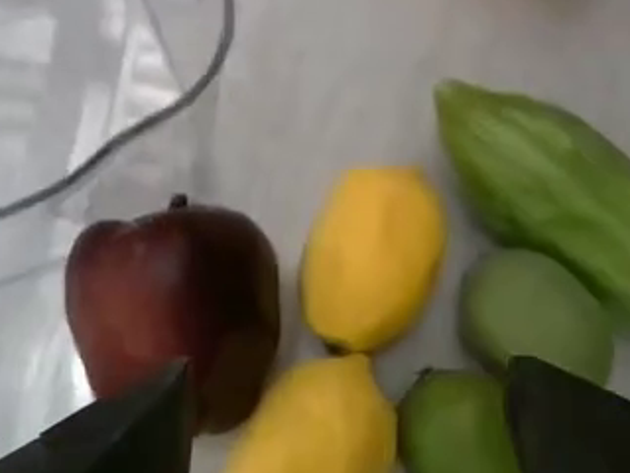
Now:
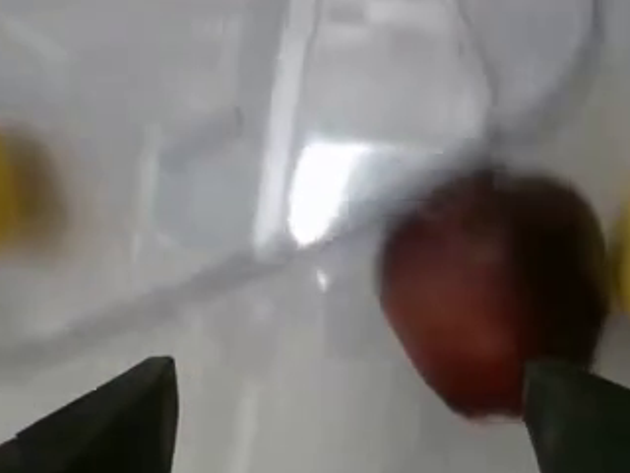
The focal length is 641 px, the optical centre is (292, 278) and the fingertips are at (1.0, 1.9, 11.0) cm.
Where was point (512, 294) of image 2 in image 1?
[188, 299]
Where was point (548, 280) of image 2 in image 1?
[223, 289]
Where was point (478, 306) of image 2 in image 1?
[151, 310]
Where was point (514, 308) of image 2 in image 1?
[185, 314]
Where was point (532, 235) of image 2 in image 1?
[206, 248]
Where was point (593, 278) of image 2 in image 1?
[264, 296]
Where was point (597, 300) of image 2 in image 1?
[267, 317]
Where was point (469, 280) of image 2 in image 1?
[145, 286]
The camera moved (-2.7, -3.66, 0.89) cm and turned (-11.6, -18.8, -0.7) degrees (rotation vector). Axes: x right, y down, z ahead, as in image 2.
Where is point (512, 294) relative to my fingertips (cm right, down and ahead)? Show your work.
Same point in image 1: (188, 299)
Lens distortion: small
With the camera's turn undone = (188, 299) rotated by (11.6, 18.8, 0.7) degrees = (402, 167)
Parallax in y = 167 - 294 = -127 px
Pixels from centre = 167 - 278 = -111 px
Depth = (focal length × move down - pixels from centre × move ahead) / parallax = (641 × (-3.66) - (-111) × 0.89) / (-127) = (-2346.06 - (-98.79)) / (-127) = -2247.27 / (-127) = 17.7 cm
Right of the camera = (x - centre x) × depth / focal length = (512 - 292) × 17.7 / 641 = 6.1 cm
Down from the camera = (y - centre y) × depth / focal length = (294 - 278) × 17.7 / 641 = 0.4 cm
Offset = (right, down, depth) - fingertips = (6.1, 0.4, 17.7) - (1.0, 1.9, 11.0) = (5.1, -1.5, 6.7) cm
Would closing now pinch that exact spot? no
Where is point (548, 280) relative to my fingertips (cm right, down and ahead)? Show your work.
Same point in image 1: (223, 289)
Lens distortion: small
With the camera's turn undone = (223, 289) rotated by (11.6, 18.8, 0.7) degrees = (438, 156)
Parallax in y = 156 - 280 = -124 px
Pixels from centre = 156 - 278 = -122 px
Depth = (focal length × move down - pixels from centre × move ahead) / parallax = (641 × (-3.66) - (-122) × 0.89) / (-124) = (-2346.06 - (-108.58)) / (-124) = -2237.48 / (-124) = 18.0 cm
Right of the camera = (x - centre x) × depth / focal length = (548 - 292) × 18.0 / 641 = 7.2 cm
Down from the camera = (y - centre y) × depth / focal length = (280 - 278) × 18.0 / 641 = 0.1 cm
Offset = (right, down, depth) - fingertips = (7.2, 0.1, 18.0) - (1.0, 1.9, 11.0) = (6.2, -1.8, 7.0) cm
Would closing now pinch that exact spot? no
